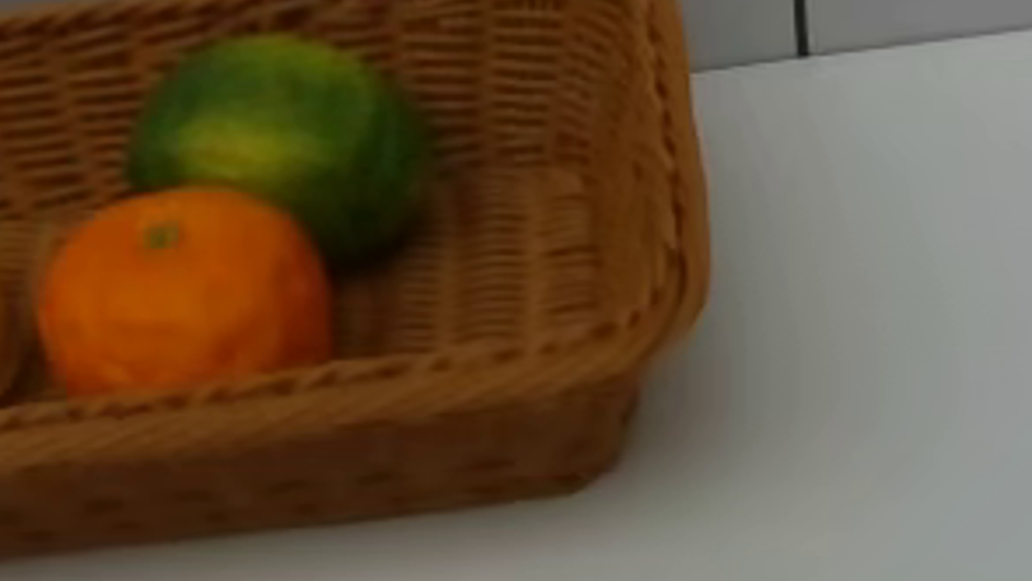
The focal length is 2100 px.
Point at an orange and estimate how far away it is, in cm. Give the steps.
Position in the image: (187, 285)
Edges: (40, 305), (324, 269)
Span in the image = sqrt((324 - 40)**2 + (305 - 269)**2) = 286 px
True span ~ 7.2 cm
Distance from the camera = focal length * true span / span in the image = 2100 * 7.2 / 286 = 52.9 cm
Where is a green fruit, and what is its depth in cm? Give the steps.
Position in the image: (288, 120)
Edges: (160, 91), (426, 188)
Span in the image = sqrt((426 - 160)**2 + (188 - 91)**2) = 283 px
True span ~ 7.6 cm
Distance from the camera = focal length * true span / span in the image = 2100 * 7.6 / 283 = 56.4 cm
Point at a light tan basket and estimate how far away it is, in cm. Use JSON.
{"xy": [592, 155], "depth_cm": 61.3}
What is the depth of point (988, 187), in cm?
61.5
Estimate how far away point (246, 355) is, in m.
0.518
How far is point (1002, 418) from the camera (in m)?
0.548
